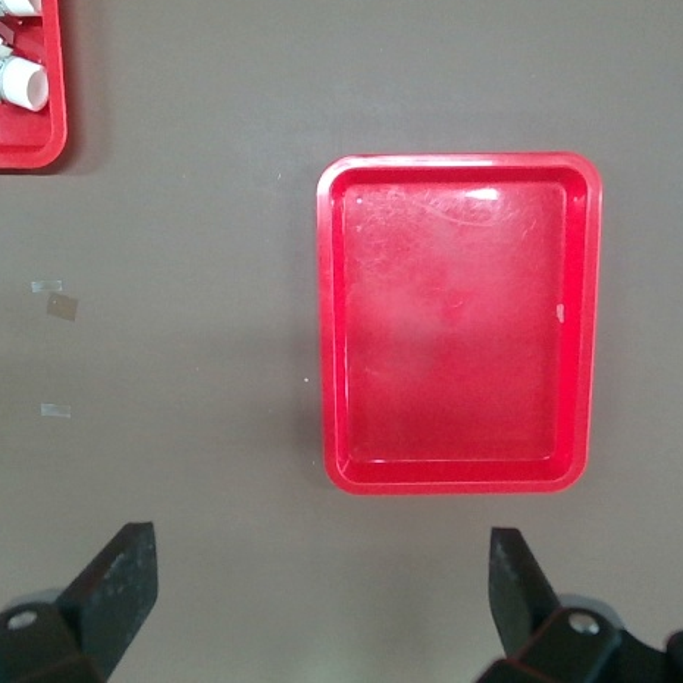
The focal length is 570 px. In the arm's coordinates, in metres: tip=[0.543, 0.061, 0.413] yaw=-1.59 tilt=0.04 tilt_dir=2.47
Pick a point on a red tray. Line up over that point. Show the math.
Red tray: at (459, 257)
Where the gripper would land: (360, 332)
Offset right in the picture ≈ 0.098 m
Offset up in the picture ≈ 0.074 m
Picture right, in the arm's axes = (cos(yaw), sin(yaw)) = (cos(-1.59), sin(-1.59)) = (-0.019, -1.000)
Picture up, in the arm's axes = (-sin(yaw), cos(yaw)) = (1.000, -0.019)
Move = offset right * picture right + offset up * picture up = 0.098 * (-0.019, -1.000) + 0.074 * (1.000, -0.019) = (0.072, -0.099) m
New position = tip + move = (0.543, 0.061) + (0.072, -0.099) = (0.615, -0.038) m
Length of the move = sqrt(0.072^2 + (-0.099)^2) = 0.122 m
Lined up already (within 0.02 m)? 0.122 >= 0.02, so no
